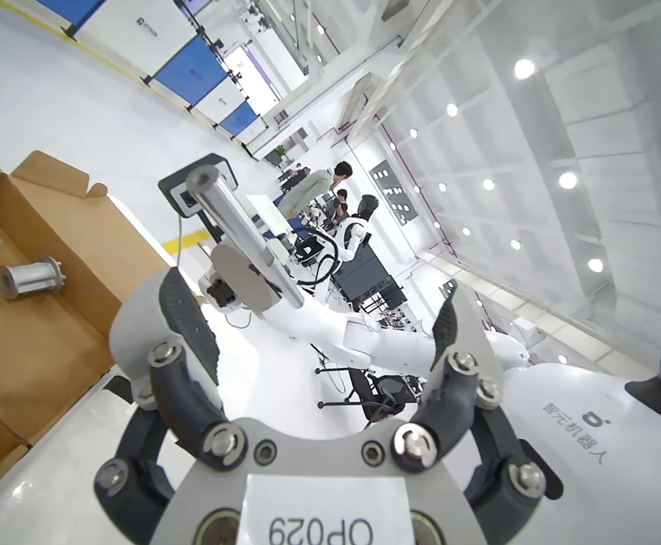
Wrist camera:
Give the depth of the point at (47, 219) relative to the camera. 0.34m
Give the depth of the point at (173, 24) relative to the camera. 3.01m
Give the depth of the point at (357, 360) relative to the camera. 0.51m
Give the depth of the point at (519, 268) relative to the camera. 5.09m
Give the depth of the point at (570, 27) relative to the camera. 2.08m
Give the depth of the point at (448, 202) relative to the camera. 5.99m
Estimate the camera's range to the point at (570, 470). 0.23m
